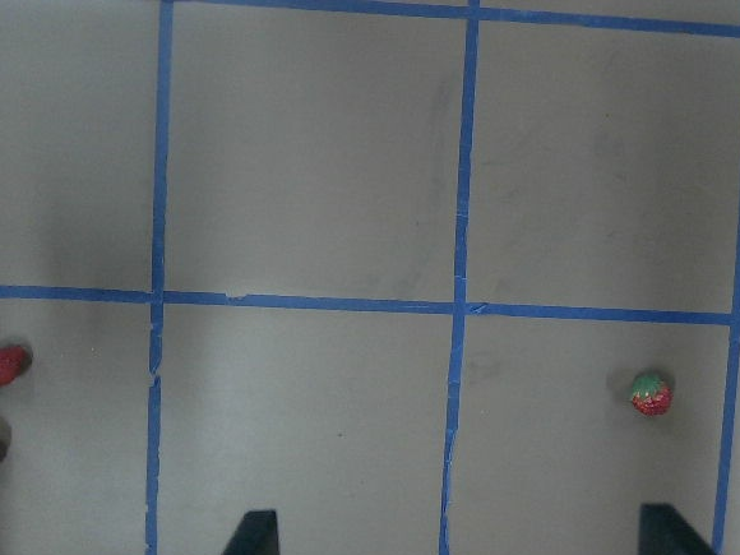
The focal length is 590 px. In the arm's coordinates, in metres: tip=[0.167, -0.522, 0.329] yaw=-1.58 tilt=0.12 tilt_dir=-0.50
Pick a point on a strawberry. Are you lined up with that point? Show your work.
Strawberry: pixel (651, 389)
Going straight down, the gripper lands at: (407, 379)
Error right in the picture ~ 0.192 m
Error up in the picture ~ -0.010 m
Picture right, in the arm's axes = (cos(yaw), sin(yaw)) = (cos(-1.58), sin(-1.58)) = (-0.009, -1.000)
Picture up, in the arm's axes = (-sin(yaw), cos(yaw)) = (1.000, -0.009)
Move = error right * picture right + error up * picture up = 0.192 * (-0.009, -1.000) + (-0.010) * (1.000, -0.009) = (-0.012, -0.192) m
New position = tip + move = (0.167, -0.522) + (-0.012, -0.192) = (0.155, -0.714) m
Length of the move = sqrt((-0.012)**2 + (-0.192)**2) = 0.192 m
Lined up (within 0.02 m)? 0.192 >= 0.02, so no
